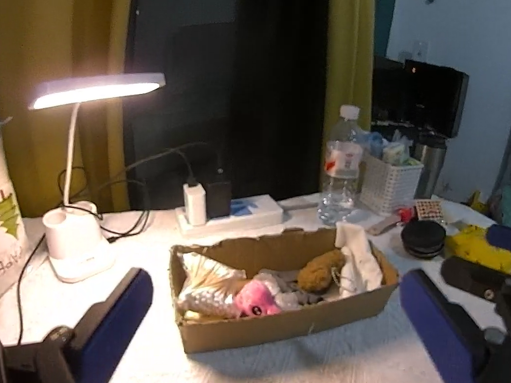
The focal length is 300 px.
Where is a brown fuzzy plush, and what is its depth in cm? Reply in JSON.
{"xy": [320, 265], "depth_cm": 36.4}
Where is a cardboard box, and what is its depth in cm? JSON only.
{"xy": [291, 324], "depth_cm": 29.2}
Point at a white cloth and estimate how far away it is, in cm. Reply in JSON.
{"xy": [357, 258], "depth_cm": 39.0}
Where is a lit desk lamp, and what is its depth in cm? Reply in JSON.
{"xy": [80, 244], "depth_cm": 37.2}
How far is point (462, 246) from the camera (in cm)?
45.1
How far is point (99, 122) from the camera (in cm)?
53.0
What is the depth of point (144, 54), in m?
0.696
